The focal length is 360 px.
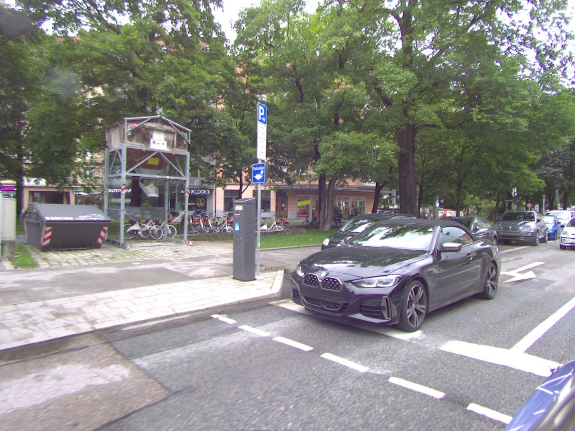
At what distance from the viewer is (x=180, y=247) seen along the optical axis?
38.9 ft

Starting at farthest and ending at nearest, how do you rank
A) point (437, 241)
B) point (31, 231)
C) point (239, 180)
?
1. point (239, 180)
2. point (31, 231)
3. point (437, 241)

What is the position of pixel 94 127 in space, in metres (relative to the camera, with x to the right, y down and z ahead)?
(-7.98, -3.51, 14.19)

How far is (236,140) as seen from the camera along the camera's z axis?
16.4 m

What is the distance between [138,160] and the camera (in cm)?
1200

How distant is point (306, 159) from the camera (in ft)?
65.0

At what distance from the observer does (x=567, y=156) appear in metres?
45.1

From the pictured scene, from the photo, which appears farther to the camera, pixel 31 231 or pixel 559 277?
pixel 31 231

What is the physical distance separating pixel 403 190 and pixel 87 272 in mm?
18834

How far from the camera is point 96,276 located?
7107 millimetres

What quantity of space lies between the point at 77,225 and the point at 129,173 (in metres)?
2.37

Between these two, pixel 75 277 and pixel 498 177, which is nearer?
pixel 75 277

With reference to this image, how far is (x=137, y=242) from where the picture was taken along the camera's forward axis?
42.8 ft

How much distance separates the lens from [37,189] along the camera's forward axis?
136 feet

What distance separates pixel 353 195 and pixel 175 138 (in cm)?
3455

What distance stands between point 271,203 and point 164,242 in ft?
98.5

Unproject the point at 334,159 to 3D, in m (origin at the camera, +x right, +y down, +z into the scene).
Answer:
(2.16, -2.53, 16.85)

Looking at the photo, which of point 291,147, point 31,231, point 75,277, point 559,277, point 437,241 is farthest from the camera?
point 291,147

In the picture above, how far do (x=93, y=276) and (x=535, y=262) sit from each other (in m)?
12.6

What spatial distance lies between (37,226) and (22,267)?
2.76m

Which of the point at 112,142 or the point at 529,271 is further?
the point at 112,142

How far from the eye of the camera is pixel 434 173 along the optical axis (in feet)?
93.3

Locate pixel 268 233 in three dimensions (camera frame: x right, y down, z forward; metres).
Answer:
(-0.97, 0.88, 17.63)
